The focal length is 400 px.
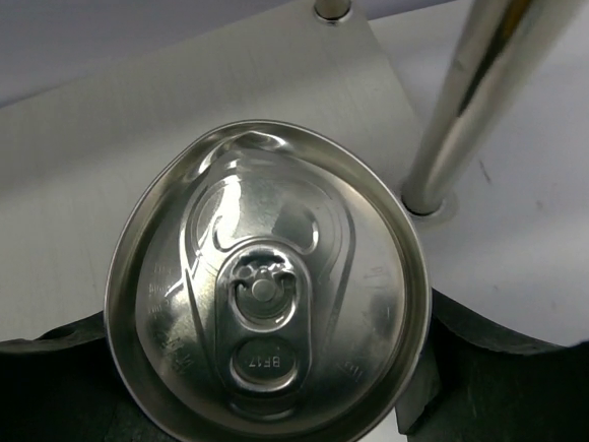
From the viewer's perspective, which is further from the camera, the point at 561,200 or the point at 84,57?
the point at 84,57

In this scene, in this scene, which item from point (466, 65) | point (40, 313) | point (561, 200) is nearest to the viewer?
point (466, 65)

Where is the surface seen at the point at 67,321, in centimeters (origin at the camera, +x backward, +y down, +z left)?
(-24.8, 6.1, 13.7)

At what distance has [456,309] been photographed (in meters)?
0.09

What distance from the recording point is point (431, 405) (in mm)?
72

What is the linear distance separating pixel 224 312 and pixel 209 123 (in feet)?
0.71

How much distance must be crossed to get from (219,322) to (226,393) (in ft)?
0.04

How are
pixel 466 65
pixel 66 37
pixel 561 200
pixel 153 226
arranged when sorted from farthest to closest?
pixel 66 37
pixel 561 200
pixel 466 65
pixel 153 226

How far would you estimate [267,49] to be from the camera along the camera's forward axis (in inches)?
11.09

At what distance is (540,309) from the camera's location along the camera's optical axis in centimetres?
27.6

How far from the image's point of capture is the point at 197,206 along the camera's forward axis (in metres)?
0.08

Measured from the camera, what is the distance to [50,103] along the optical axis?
291mm

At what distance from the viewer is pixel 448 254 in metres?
0.29

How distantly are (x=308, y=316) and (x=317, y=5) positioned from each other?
10.68 inches

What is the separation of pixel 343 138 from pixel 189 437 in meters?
0.21

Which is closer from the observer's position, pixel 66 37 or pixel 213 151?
pixel 213 151

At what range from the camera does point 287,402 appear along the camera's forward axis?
7.6cm

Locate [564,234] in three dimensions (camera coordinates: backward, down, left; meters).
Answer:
(-0.287, 0.010, -0.202)

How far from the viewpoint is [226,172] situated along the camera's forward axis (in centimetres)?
8.1

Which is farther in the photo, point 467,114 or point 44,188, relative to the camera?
point 44,188

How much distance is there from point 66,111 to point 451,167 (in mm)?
262

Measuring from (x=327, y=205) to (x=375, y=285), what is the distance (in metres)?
0.02

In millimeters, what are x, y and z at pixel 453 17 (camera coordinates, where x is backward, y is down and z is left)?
(-347, -183, -143)
